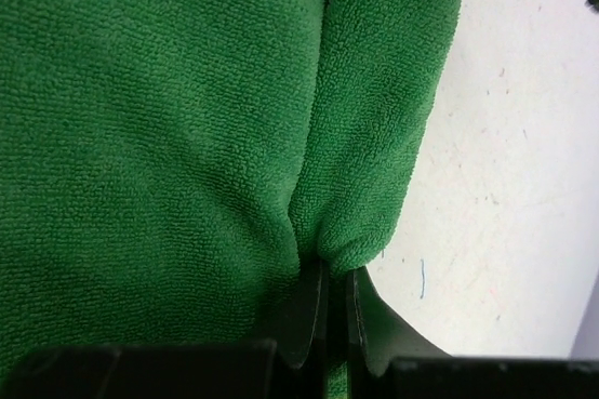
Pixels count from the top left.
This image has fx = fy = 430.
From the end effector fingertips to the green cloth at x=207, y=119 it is 7.1 centimeters.
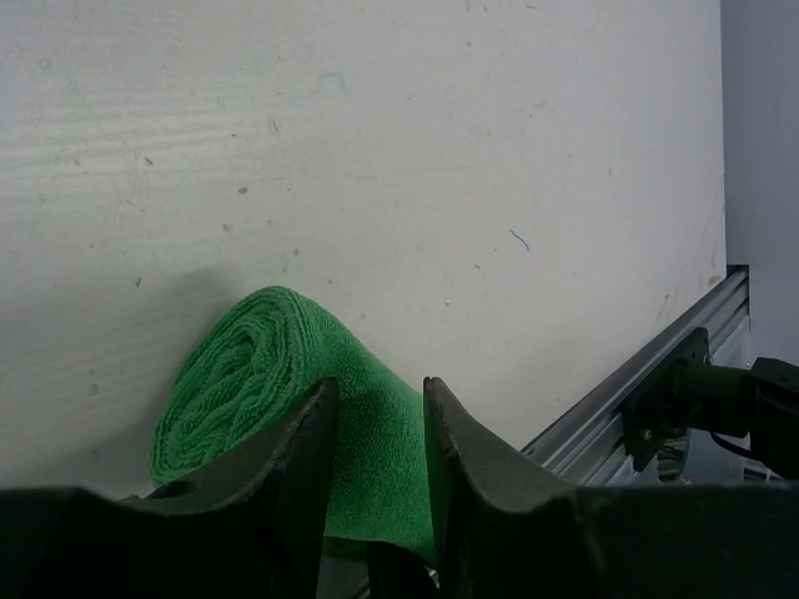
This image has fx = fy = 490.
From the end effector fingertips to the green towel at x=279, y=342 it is 3.4 centimeters.
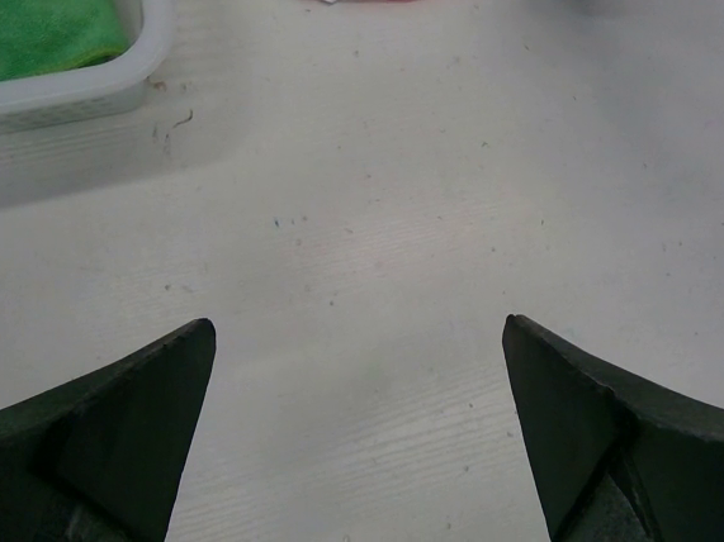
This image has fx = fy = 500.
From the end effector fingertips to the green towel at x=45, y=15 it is 24.4 centimeters.
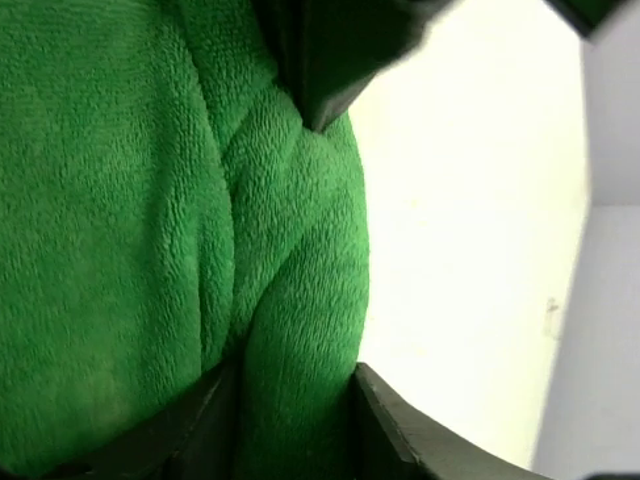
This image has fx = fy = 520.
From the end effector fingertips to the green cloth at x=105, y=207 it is 6.8 centimeters.
